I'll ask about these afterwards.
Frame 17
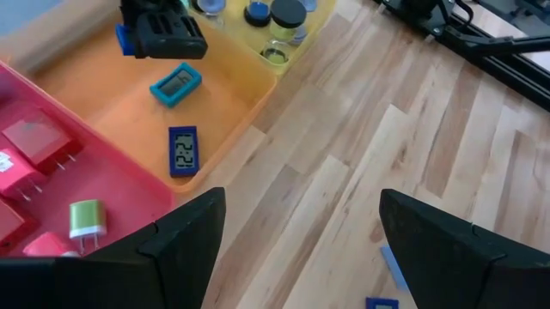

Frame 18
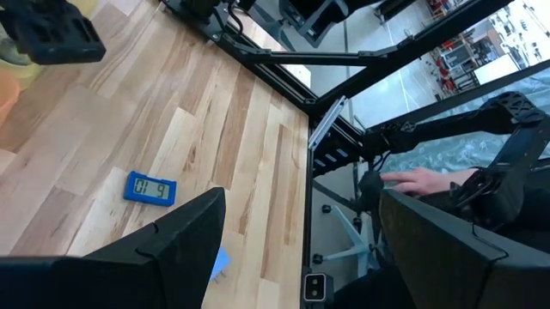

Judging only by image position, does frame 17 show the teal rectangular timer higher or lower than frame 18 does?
higher

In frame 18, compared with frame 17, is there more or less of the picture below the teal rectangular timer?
less

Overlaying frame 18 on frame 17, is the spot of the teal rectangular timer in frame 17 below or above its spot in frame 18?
above

